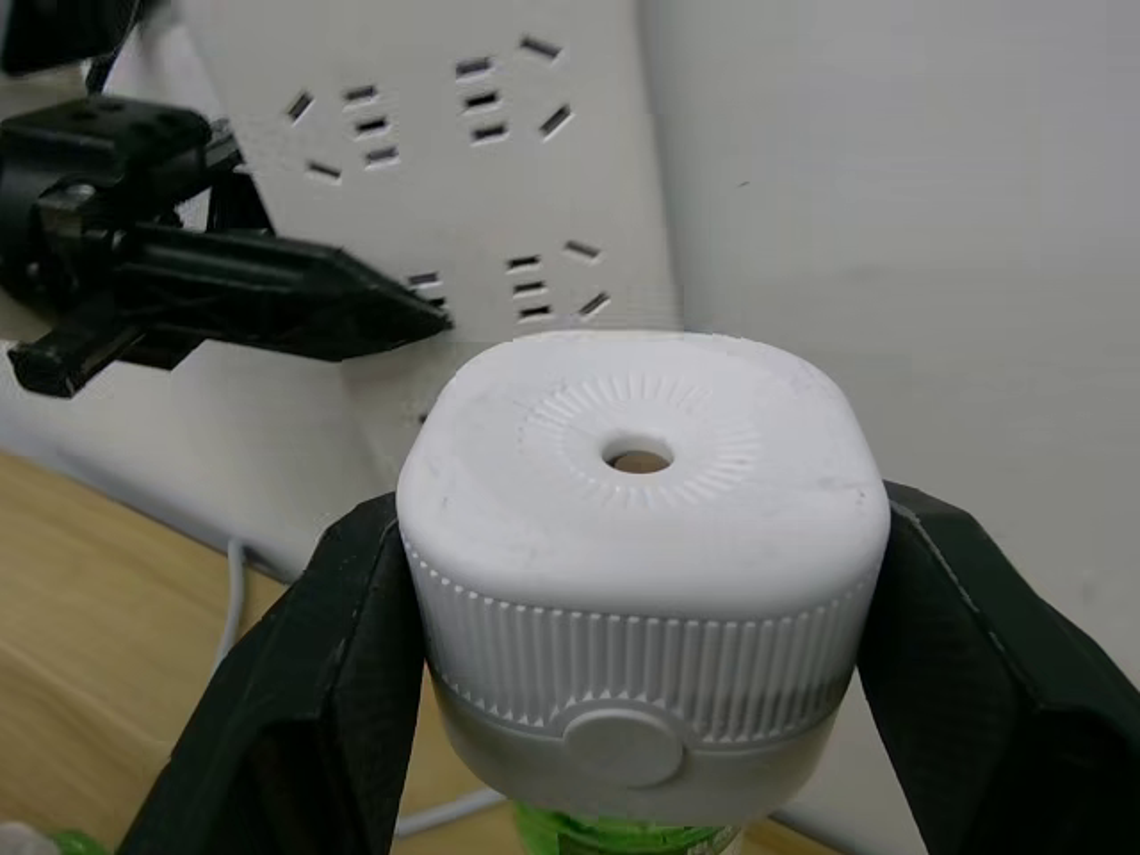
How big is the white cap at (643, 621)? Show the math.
Real size ≈ 6.6 cm
Endpoints: (643, 333), (643, 818)
Size in the image = 818 - 333 = 485 px
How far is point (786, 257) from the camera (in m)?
0.191
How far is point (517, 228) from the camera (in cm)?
17.0
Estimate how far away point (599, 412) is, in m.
0.093
